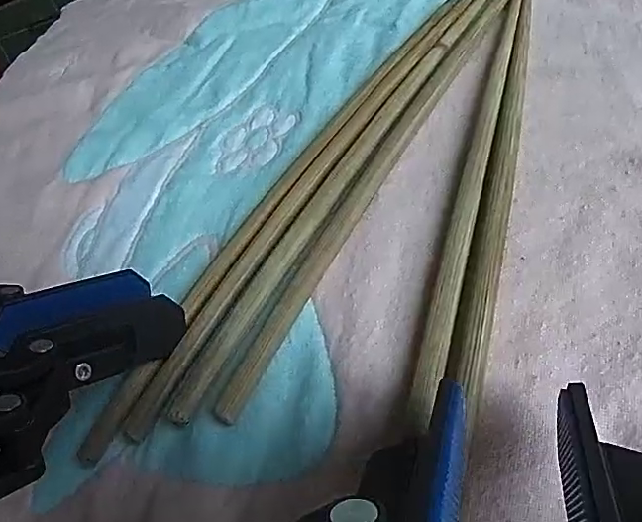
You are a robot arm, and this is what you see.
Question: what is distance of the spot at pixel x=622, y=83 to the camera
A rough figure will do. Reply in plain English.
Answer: 19 cm from the camera.

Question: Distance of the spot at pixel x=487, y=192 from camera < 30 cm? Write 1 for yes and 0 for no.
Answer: 1

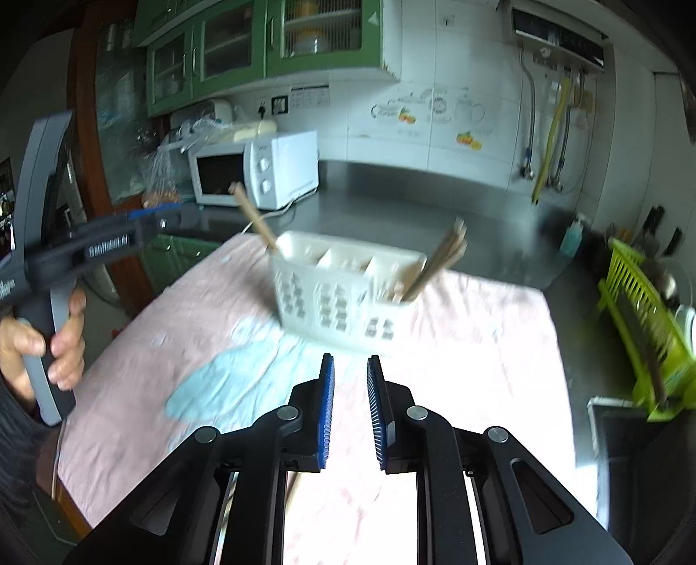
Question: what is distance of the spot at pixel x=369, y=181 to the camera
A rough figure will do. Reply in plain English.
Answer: 101 cm from the camera.

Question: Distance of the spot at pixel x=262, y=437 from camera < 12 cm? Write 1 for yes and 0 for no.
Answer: 1

